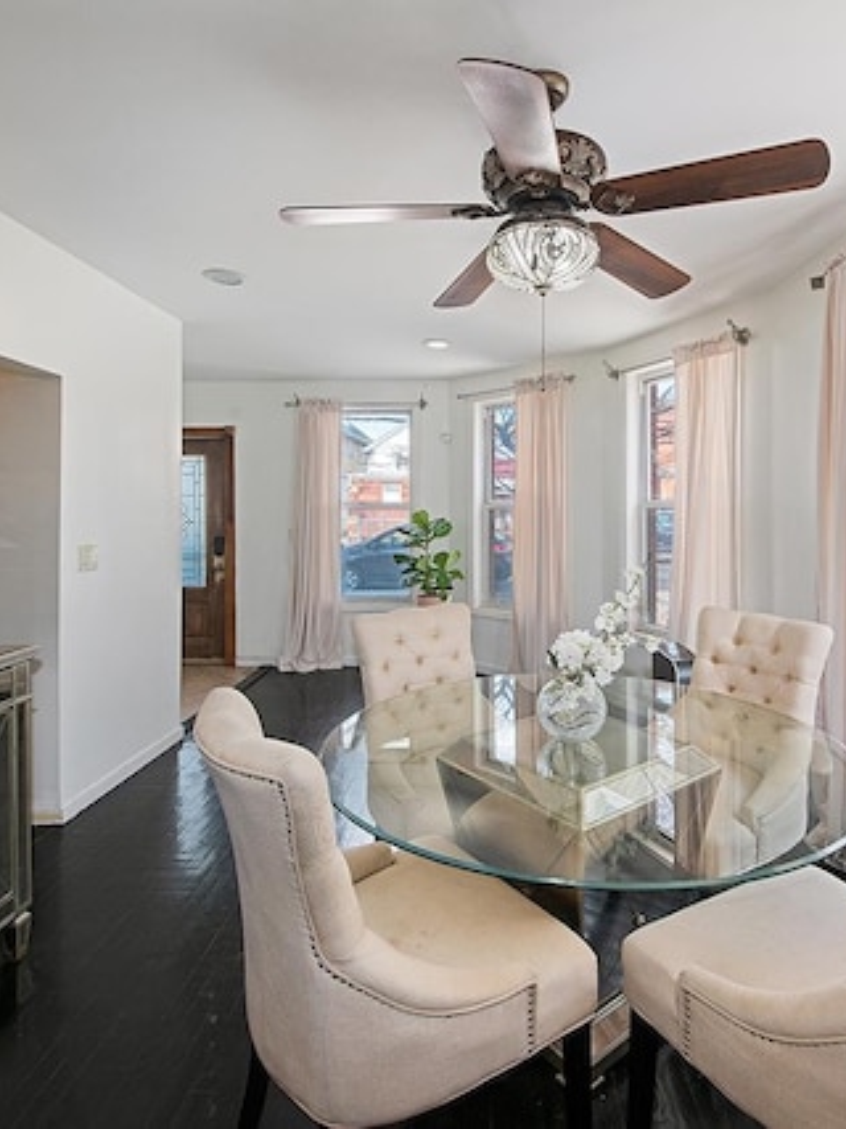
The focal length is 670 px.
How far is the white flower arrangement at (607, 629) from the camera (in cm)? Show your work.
Edges: (548, 665), (642, 577)
Real size ≈ 37.0 cm
Size in the image = √((642 − 548)² + (665 − 577)²) = 129 px
Depth = focal length × real size ÷ size in the image = 670 × 37.0 ÷ 129 = 192.2 cm
